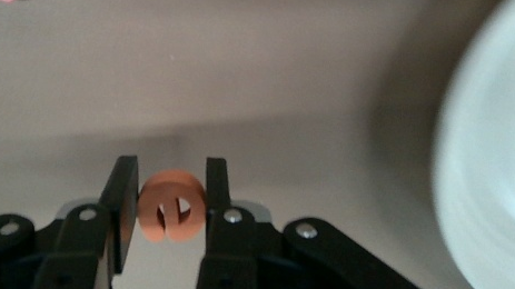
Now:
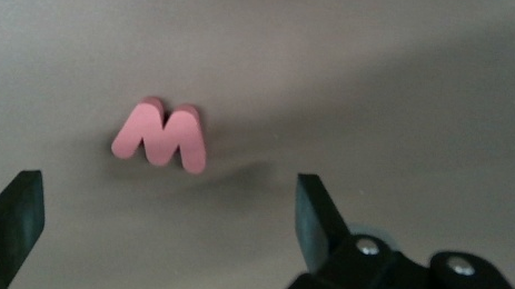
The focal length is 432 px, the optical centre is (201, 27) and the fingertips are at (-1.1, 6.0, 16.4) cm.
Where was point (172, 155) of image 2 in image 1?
out of view
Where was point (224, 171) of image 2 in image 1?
[38, 7]
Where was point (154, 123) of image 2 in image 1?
out of view
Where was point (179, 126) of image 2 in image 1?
out of view
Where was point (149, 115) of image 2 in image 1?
out of view
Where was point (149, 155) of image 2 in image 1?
out of view
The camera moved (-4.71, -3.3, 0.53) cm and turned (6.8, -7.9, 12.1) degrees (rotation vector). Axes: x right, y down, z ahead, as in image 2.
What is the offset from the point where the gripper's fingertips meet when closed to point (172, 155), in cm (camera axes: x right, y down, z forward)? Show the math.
In image 1: out of view, so can't triangulate
Estimated depth ~ 17.2 cm
Right of the camera = (x - centre x) * depth / focal length = (172 - 201) * 17.2 / 432 = -1.2 cm
Down from the camera = (y - centre y) * depth / focal length = (155 - 27) * 17.2 / 432 = 5.1 cm
Offset = (right, down, depth) - fingertips = (-1.2, 5.1, 17.2) - (-1.1, 6.0, 16.4) = (-0.1, -0.9, 0.8) cm
If I closed now, would that point be between the fingertips? maybe
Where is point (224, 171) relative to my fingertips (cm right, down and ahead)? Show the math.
In image 1: (38, 7)
Lens distortion: small
Without the rotation = (38, 7) rotated by (-6.8, 7.9, -12.1) degrees = (107, 85)
Parallax in x = 107 - 224 = -117 px
Pixels from centre = 107 - 201 = -94 px
Depth = (focal length * move right - pixels from centre * move ahead) / parallax = (432 * (-4.71) - (-94) * 0.53) / (-117) = (-2034.72 - (-49.82)) / (-117) = -1984.9 / (-117) = 17.0 cm
Right of the camera = (x - centre x) * depth / focal length = (224 - 201) * 17.0 / 432 = 0.9 cm
Down from the camera = (y - centre y) * depth / focal length = (171 - 27) * 17.0 / 432 = 5.7 cm
Offset = (right, down, depth) - fingertips = (0.9, 5.7, 17.0) - (-1.1, 6.0, 16.4) = (2.0, -0.3, 0.6) cm
If I closed now, would that point be between the fingertips? maybe
